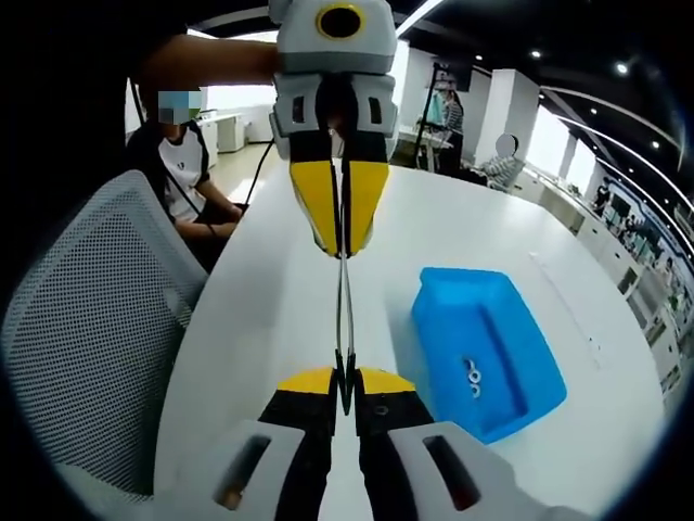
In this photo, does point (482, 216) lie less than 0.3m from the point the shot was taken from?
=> No.
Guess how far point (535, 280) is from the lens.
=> About 0.319m.
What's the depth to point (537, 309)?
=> About 0.262m.
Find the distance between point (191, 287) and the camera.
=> About 0.219m.
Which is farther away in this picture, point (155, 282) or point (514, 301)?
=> Point (514, 301).
